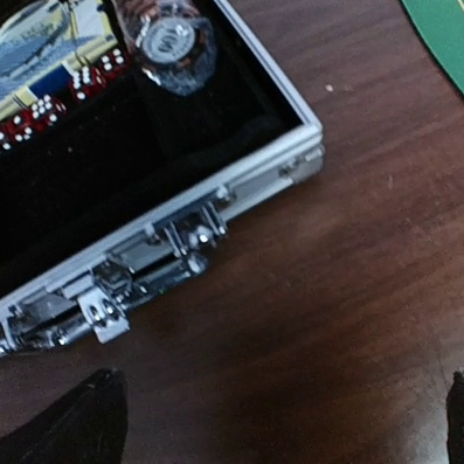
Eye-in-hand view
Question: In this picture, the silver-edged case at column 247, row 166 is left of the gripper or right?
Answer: left

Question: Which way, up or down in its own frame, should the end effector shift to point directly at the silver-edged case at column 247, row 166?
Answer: up

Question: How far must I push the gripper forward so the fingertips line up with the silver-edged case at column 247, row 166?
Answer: ~6.0cm

